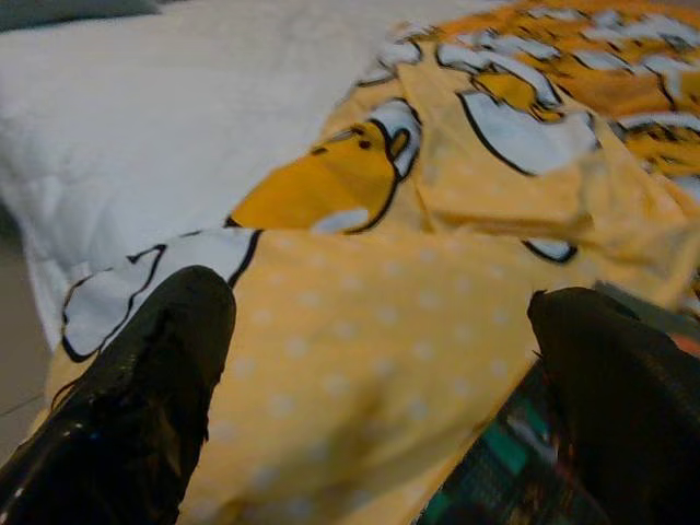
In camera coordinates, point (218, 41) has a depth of 34.2 in.
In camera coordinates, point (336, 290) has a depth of 9.6 in.
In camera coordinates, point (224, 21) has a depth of 39.0 in.
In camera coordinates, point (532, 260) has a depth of 10.8 in.
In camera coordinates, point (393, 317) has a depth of 9.3 in.
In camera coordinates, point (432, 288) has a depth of 9.9 in.
